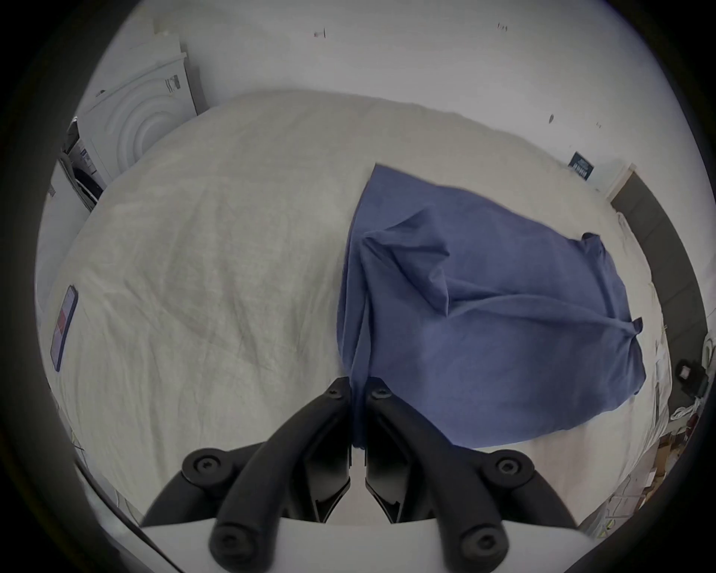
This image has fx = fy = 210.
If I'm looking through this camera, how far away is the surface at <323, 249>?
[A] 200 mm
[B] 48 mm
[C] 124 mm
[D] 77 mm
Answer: A
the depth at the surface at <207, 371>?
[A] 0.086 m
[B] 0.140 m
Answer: B
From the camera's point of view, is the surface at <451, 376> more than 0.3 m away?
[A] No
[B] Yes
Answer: A
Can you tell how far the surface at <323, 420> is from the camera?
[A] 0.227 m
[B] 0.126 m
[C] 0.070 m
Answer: C
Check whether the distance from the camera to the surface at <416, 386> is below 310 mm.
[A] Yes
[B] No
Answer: A
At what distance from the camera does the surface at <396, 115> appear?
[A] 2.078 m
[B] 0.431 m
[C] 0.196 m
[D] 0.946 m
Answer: B
